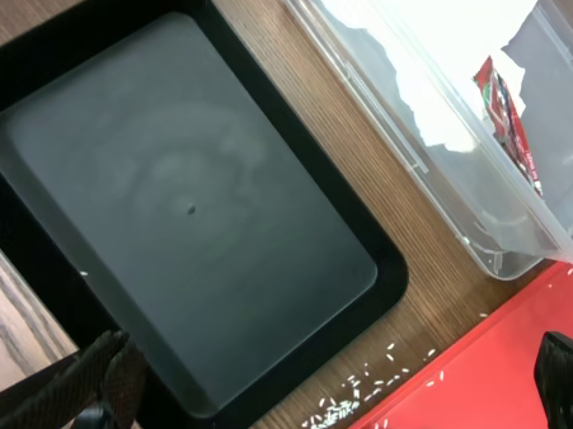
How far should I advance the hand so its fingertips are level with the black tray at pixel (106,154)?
Approximately 198 millimetres.
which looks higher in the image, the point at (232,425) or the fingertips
The fingertips.
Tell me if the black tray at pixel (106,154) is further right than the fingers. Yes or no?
No.
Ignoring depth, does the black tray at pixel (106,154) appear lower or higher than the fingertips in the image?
Higher.
